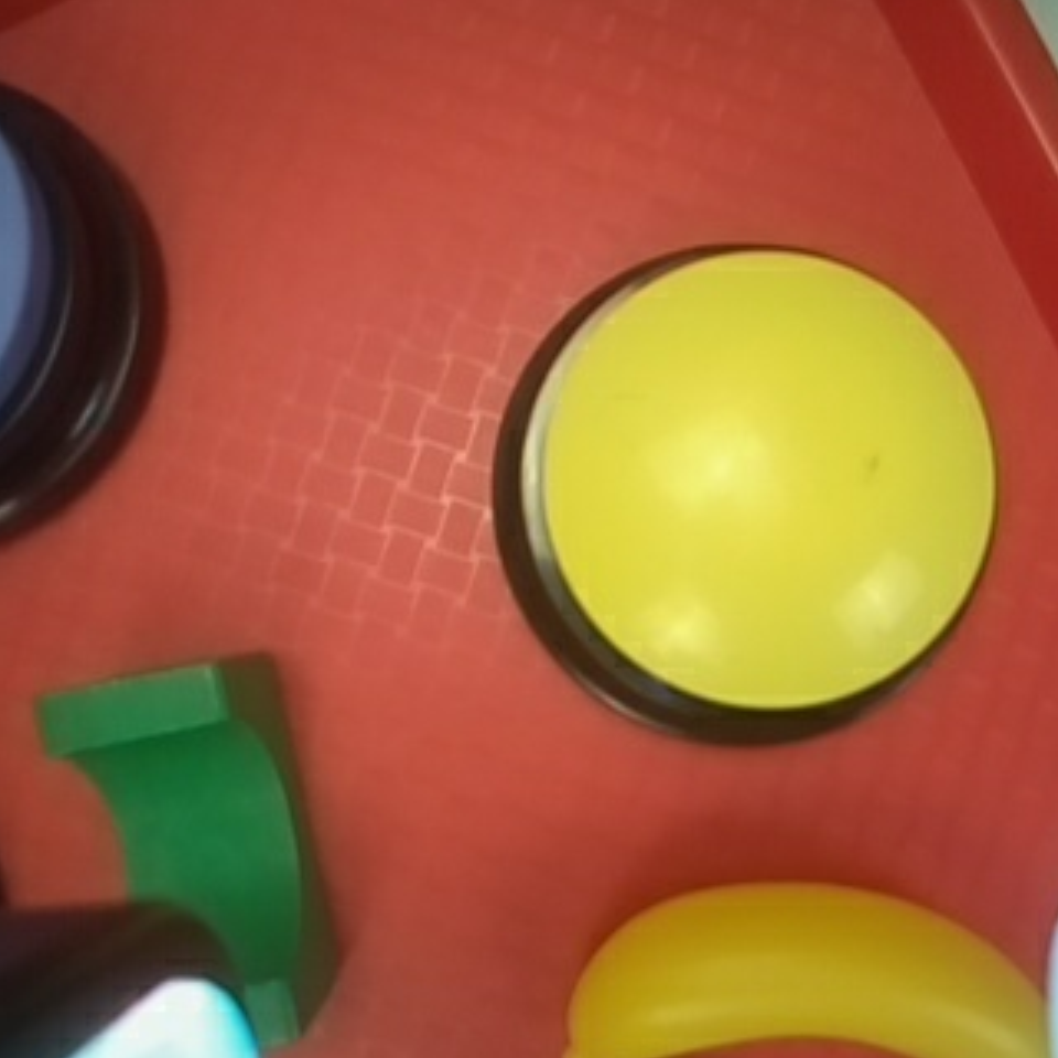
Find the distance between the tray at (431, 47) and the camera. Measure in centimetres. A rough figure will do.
20 centimetres.
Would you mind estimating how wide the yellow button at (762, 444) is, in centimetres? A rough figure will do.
7 centimetres.
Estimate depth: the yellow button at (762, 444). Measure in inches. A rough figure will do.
6 inches.
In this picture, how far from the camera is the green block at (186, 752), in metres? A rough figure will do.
0.17 metres.
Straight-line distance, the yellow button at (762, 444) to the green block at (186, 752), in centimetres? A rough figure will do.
10 centimetres.
